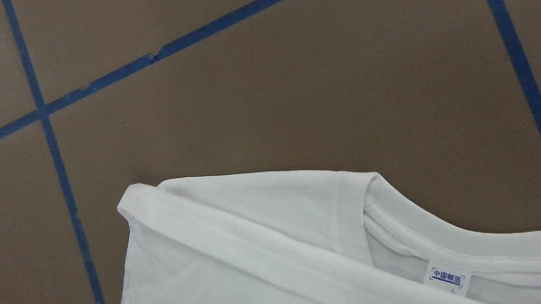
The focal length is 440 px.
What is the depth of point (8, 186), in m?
0.42
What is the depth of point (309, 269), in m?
0.34
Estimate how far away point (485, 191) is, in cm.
31.1
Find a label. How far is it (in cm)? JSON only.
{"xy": [448, 277], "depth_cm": 31.7}
